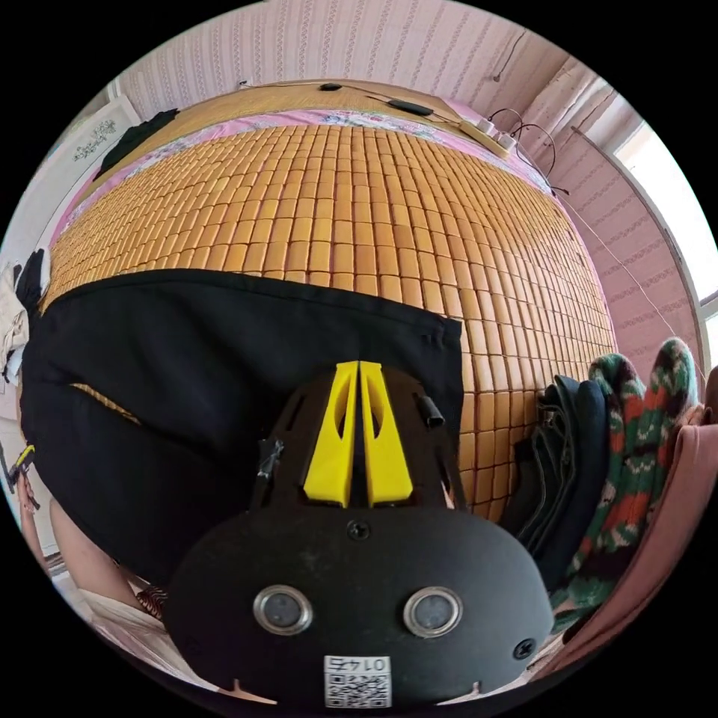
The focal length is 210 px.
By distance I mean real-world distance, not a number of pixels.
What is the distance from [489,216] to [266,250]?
321 millimetres

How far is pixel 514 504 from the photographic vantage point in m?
0.151

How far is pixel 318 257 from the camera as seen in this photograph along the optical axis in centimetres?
18.9

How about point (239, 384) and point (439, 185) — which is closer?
point (239, 384)

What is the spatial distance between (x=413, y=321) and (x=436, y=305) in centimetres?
3.3

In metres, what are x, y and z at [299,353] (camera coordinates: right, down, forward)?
(-0.050, -0.011, 0.166)

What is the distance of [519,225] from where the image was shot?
0.820ft

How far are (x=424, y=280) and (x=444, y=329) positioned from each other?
0.180ft

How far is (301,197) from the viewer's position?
20.1 centimetres

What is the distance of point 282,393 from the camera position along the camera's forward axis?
0.522ft

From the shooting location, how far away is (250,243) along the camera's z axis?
0.184m

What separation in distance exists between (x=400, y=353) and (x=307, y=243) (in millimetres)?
146

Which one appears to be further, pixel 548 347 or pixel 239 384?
pixel 548 347

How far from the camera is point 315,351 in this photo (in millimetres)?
169

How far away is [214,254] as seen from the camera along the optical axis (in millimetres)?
175

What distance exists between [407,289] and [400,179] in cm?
19.6

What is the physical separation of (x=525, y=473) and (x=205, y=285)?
36.6 cm

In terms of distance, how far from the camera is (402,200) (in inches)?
8.50

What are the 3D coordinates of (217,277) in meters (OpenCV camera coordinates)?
(-0.140, -0.087, 0.167)

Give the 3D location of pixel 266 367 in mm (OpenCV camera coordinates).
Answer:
(-75, 1, 158)
